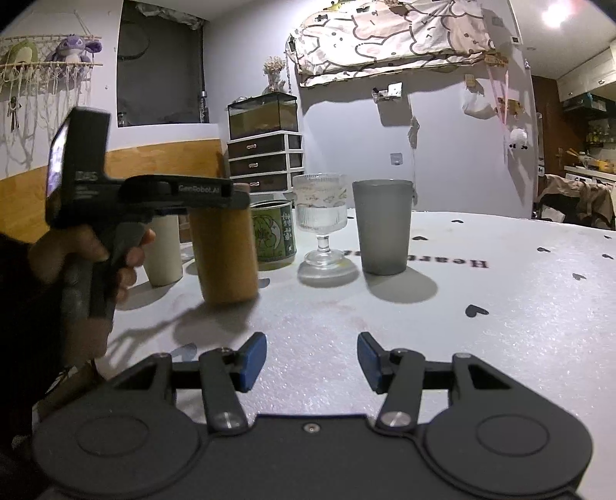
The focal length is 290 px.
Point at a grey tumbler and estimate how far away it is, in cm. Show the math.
Position in the image: (381, 227)
Endpoints: (357, 229), (410, 225)
Size in pixels = √((410 − 357)² + (229 − 225)²) = 53 px
Actual size ≈ 6.5 cm
Distance = focal length × actual size ÷ size in pixels = 290 × 6.5 ÷ 53 = 35.6 cm
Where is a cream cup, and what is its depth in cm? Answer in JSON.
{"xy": [165, 250], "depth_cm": 35.7}
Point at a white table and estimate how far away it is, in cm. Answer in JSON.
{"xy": [500, 308], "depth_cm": 24.4}
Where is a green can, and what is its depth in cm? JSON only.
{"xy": [273, 235], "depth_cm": 41.6}
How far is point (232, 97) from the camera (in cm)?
139.8
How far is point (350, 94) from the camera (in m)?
1.154
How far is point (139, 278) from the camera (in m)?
0.410
